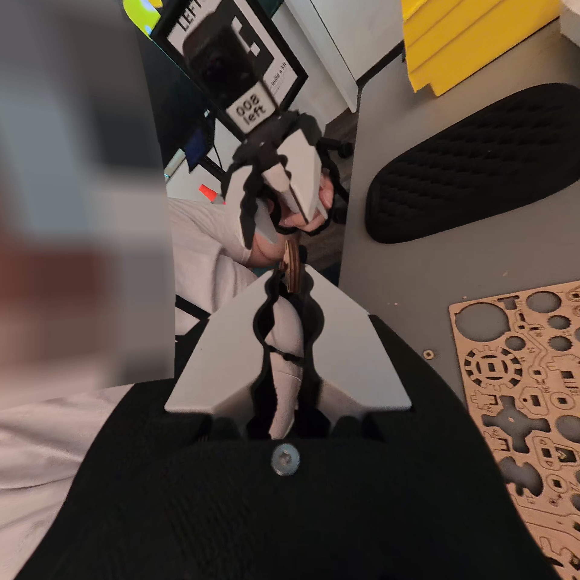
Comparing how far the surface at x=285, y=577 and the yellow bin at pixel x=470, y=40 are from the camera, the farther is the yellow bin at pixel x=470, y=40.
Measured from the camera, the closer of the surface at x=419, y=390 and the surface at x=469, y=241 is the surface at x=419, y=390.
The camera sees the surface at x=321, y=434 at a depth of 22.9cm.
The photo places the surface at x=543, y=140 at a depth of 18.8cm.
Of the surface at x=367, y=360 and the surface at x=172, y=13, the one farther from the camera is the surface at x=172, y=13.
The Euclidean distance from the surface at x=285, y=577 to the yellow bin at pixel x=470, y=40 measures 44.4cm.
